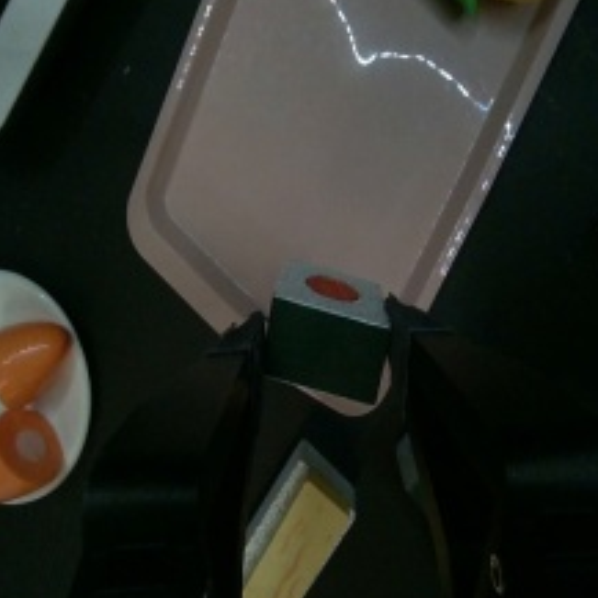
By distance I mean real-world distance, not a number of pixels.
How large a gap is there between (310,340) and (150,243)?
0.393 ft

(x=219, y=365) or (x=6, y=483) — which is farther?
(x=6, y=483)

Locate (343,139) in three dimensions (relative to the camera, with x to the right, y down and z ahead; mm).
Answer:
(22, -59, 212)

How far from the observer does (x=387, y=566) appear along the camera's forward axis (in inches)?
9.38

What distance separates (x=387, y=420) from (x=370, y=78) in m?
0.131

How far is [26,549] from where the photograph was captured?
26.0 centimetres

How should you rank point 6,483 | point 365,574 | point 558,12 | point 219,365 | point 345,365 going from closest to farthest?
point 219,365 → point 345,365 → point 558,12 → point 6,483 → point 365,574

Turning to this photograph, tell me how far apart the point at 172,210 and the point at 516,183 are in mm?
174

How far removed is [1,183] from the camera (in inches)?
9.20

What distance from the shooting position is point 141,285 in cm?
23.2

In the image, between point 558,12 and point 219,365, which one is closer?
point 219,365

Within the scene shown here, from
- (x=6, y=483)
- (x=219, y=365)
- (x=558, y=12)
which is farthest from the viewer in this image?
(x=6, y=483)

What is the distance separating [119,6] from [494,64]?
0.188 meters

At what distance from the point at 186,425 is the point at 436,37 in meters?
0.186

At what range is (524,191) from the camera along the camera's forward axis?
20.9 centimetres

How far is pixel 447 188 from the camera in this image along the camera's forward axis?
0.210 m

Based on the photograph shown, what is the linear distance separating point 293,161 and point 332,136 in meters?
0.021

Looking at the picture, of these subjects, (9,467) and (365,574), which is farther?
(365,574)

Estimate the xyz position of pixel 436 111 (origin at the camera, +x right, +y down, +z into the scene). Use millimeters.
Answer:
(67, -68, 207)

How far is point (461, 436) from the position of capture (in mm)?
89

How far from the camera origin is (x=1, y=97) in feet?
0.631

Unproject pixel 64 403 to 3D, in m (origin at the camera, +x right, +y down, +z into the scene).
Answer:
(-0.128, 0.043, 0.238)

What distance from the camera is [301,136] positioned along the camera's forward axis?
214 millimetres
